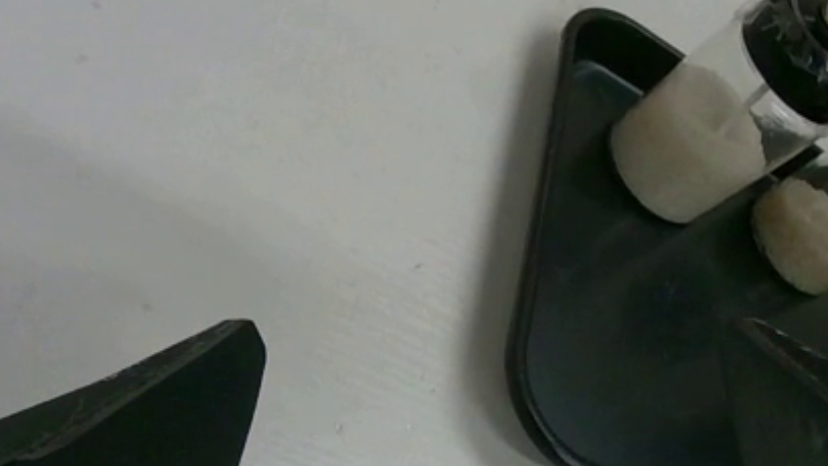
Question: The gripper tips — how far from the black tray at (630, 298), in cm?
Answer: 20.1 centimetres

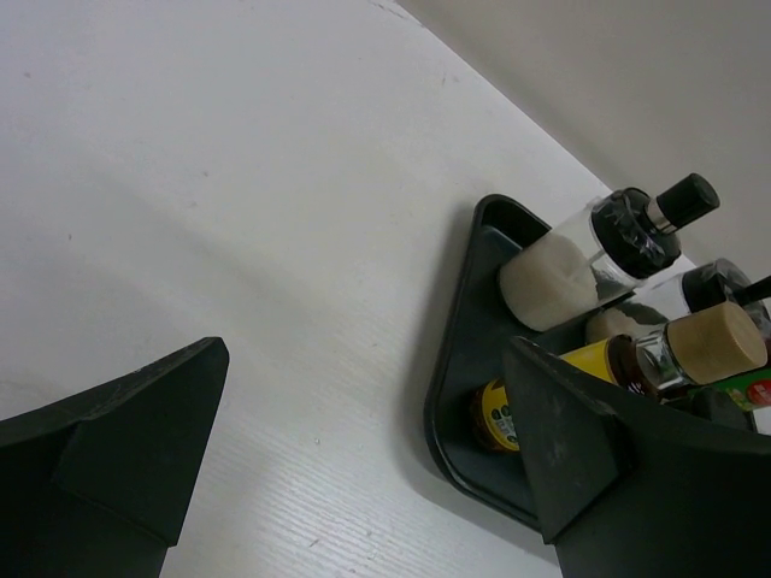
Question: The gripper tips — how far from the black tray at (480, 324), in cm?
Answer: 20.0 centimetres

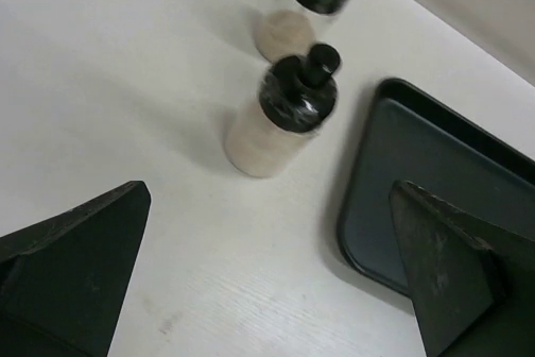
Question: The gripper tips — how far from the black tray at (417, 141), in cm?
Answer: 36.9 centimetres

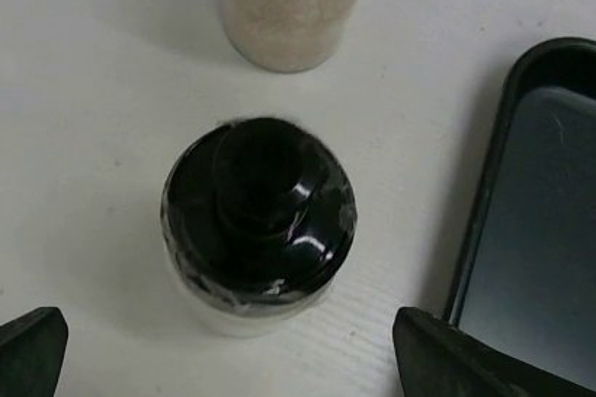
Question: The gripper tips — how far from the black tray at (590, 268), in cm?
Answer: 22.2 centimetres

